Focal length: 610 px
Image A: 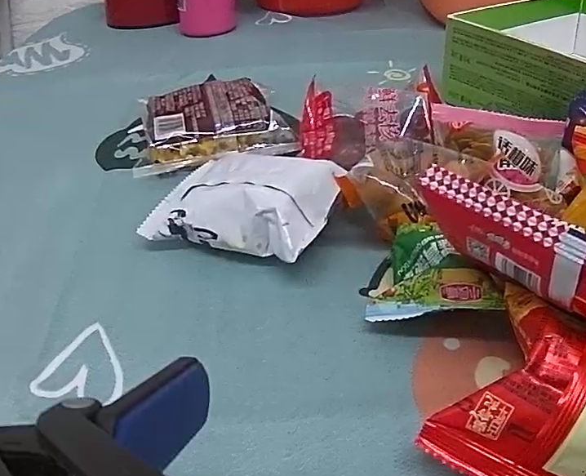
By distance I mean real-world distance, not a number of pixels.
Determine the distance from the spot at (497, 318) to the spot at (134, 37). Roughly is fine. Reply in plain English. The distance is about 55 cm.
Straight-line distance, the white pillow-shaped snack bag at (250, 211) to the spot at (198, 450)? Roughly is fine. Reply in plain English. My estimate is 12 cm.
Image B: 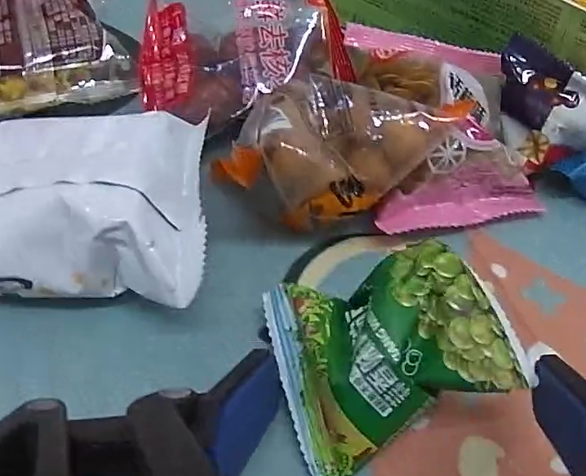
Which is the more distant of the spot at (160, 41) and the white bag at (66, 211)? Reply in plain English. The spot at (160, 41), I'd say.
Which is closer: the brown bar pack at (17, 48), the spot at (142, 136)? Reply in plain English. The spot at (142, 136) is nearer.
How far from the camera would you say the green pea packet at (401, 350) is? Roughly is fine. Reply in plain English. Maybe 15 cm.
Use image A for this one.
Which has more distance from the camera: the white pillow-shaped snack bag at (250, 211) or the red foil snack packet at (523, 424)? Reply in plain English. It's the white pillow-shaped snack bag.
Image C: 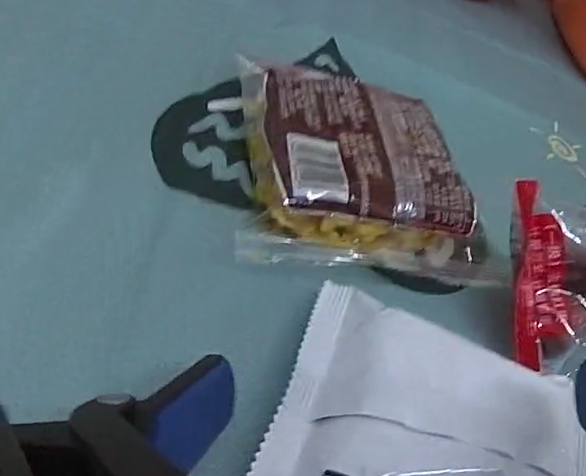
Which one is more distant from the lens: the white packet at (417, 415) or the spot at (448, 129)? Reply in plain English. I'd go with the spot at (448, 129).
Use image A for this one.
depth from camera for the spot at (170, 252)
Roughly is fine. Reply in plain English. It's 32 cm away.
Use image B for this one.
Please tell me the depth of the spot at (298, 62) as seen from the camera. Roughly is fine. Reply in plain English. I'd estimate 22 cm.
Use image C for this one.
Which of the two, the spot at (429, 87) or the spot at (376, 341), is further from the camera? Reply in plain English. My answer is the spot at (429, 87).
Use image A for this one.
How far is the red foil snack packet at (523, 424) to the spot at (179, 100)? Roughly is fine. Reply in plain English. roughly 31 cm
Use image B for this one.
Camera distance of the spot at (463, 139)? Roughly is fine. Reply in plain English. Its depth is about 21 cm.
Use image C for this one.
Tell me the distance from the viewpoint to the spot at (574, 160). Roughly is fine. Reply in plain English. Approximately 35 cm.
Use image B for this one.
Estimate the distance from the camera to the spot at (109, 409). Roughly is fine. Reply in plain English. Its depth is about 16 cm.
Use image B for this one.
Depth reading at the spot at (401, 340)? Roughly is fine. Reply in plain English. It's 15 cm away.
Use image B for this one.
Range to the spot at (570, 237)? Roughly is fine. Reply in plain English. That's 23 cm.
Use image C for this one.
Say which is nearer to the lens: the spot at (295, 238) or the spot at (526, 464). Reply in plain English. The spot at (526, 464) is nearer the lens.
